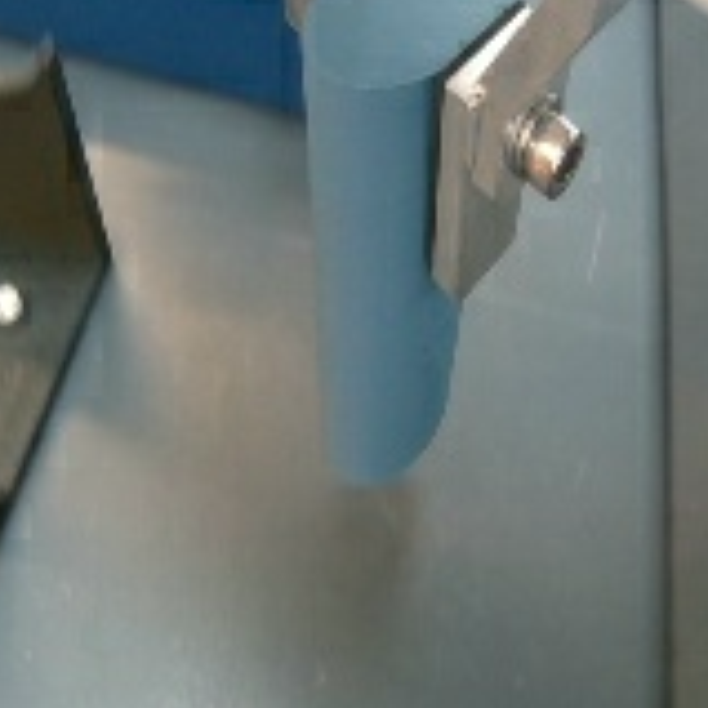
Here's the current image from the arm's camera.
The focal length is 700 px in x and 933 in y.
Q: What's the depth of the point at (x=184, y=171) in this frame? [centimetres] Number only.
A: 28.3
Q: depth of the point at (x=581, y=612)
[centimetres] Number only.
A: 21.7
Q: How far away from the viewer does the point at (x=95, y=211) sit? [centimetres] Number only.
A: 24.4
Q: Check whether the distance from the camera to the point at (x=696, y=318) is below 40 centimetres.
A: Yes
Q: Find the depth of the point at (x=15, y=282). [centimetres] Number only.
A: 24.8
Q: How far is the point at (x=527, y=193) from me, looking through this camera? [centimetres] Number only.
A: 28.9
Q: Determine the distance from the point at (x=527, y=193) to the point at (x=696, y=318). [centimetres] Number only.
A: 7.8
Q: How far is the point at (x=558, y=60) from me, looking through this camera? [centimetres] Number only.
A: 10.3
